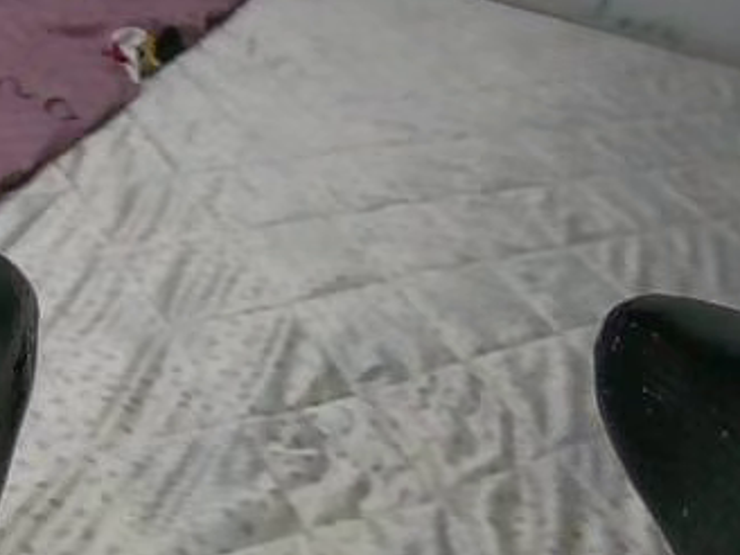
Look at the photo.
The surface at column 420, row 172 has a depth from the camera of 877 millimeters.
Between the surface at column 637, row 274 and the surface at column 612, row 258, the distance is 25 millimeters.
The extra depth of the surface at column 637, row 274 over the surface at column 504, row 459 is 206 millimeters.
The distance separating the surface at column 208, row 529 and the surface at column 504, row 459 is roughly 202 millimeters.
